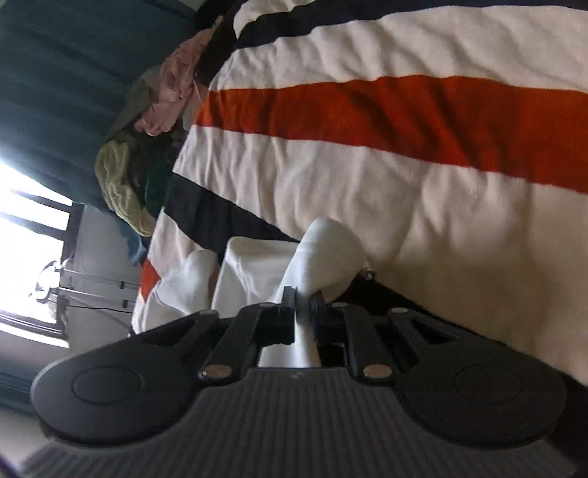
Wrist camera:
the striped blanket @ (423,177) range from camera - 7.8 inches.
the spot at pixel (235,321) depth (from camera) - 3.2 inches.
camera depth of the spot at pixel (368,329) - 3.0 inches.
d(the spot at pixel (235,321), the striped blanket @ (423,177)) - 7.1 inches.
